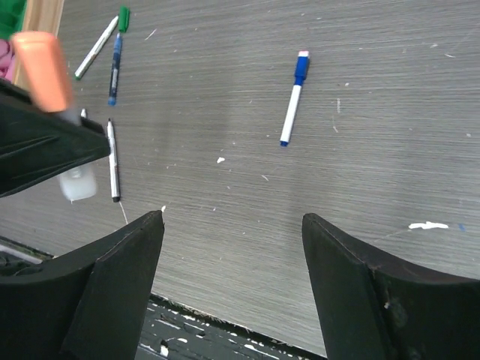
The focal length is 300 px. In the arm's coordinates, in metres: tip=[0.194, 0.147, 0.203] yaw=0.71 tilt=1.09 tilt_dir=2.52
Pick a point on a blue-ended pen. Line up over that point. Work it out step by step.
Blue-ended pen: at (304, 56)
Where the gripper would land: (308, 225)
Error right in the picture ≈ 0.008 m
Error up in the picture ≈ 0.189 m
Picture right, in the arm's axes = (cos(yaw), sin(yaw)) = (cos(0.71), sin(0.71)) = (0.758, 0.652)
Picture up, in the arm's axes = (-sin(yaw), cos(yaw)) = (-0.652, 0.758)
Move = error right * picture right + error up * picture up = 0.008 * (0.758, 0.652) + 0.189 * (-0.652, 0.758) = (-0.117, 0.148) m
Target = tip + move = (0.194, 0.147) + (-0.117, 0.148) = (0.077, 0.295) m
Length of the move = sqrt((-0.117)^2 + 0.148^2) = 0.189 m
Lined up before moving (within 0.02 m)? 0.189 >= 0.02, so no
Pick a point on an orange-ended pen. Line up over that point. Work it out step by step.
Orange-ended pen: at (39, 52)
Where the gripper would land: (308, 225)
Error right in the picture ≈ -0.105 m
Error up in the picture ≈ 0.098 m
Picture right, in the arm's axes = (cos(yaw), sin(yaw)) = (cos(0.71), sin(0.71)) = (0.758, 0.652)
Picture up, in the arm's axes = (-sin(yaw), cos(yaw)) = (-0.652, 0.758)
Move = error right * picture right + error up * picture up = -0.105 * (0.758, 0.652) + 0.098 * (-0.652, 0.758) = (-0.143, 0.006) m
Target = tip + move = (0.194, 0.147) + (-0.143, 0.006) = (0.051, 0.153) m
Length of the move = sqrt((-0.143)^2 + 0.006^2) = 0.143 m
Lined up before moving (within 0.02 m)? 0.143 >= 0.02, so no
